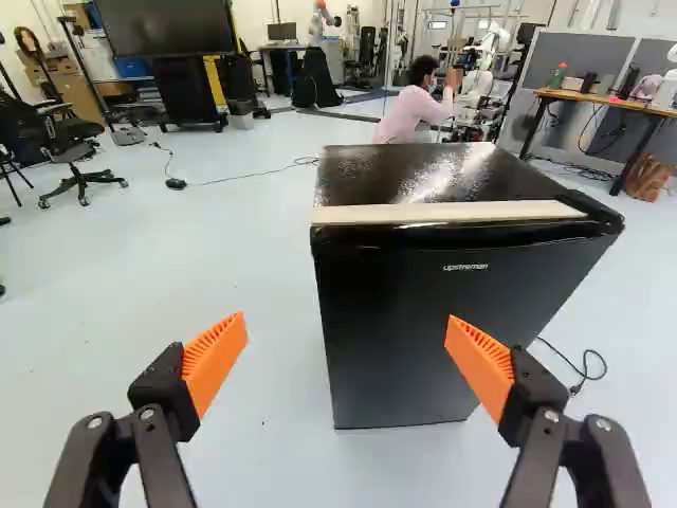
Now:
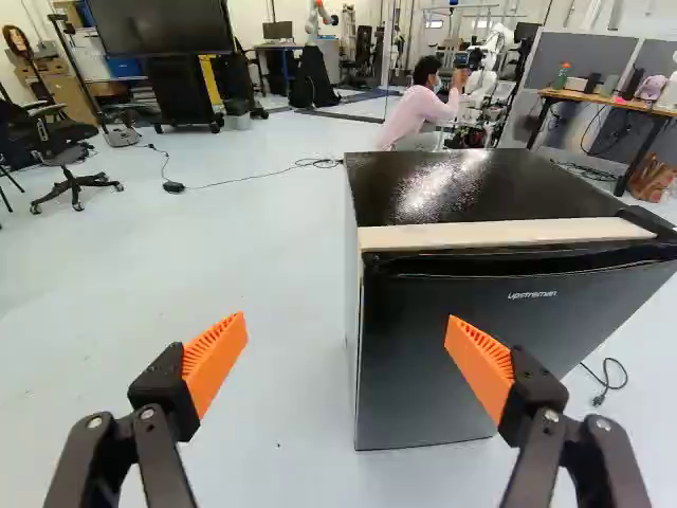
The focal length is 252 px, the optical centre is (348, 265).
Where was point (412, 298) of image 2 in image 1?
[360, 269]
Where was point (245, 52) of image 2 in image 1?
[250, 53]
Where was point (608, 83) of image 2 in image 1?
[604, 82]
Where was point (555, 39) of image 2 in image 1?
[552, 39]
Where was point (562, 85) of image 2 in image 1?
[559, 84]
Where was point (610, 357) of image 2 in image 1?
[591, 349]
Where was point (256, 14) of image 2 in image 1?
[260, 15]
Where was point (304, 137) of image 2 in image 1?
[305, 136]
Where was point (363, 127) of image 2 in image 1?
[363, 127]
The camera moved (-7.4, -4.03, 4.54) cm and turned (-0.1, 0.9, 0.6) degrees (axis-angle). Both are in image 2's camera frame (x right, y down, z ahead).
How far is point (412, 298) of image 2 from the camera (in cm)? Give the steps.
In image 1: (360, 269)
Lens distortion: small
With the camera's turn undone = (360, 269) rotated by (0.1, -0.9, -0.6) degrees = (356, 268)
Shift in x = 356 − 412 = -56 px
Pixels from centre = 356 − 348 = 8 px
Depth = (focal length × move right − pixels from centre × move ahead) ÷ shift = (252 × (-7.4) − 8 × 4.54) ÷ (-56) = (-1864.8 − 36.32) ÷ (-56) = -1901.12 ÷ (-56) = 33.9 cm
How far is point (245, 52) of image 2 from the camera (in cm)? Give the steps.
In image 1: (250, 53)
Lens distortion: small
With the camera's turn undone = (250, 53) rotated by (0.1, -0.9, -0.6) degrees = (243, 52)
Shift in x = 243 − 245 = -2 px, too small to triangulate
Depth ≈ 507.5 cm
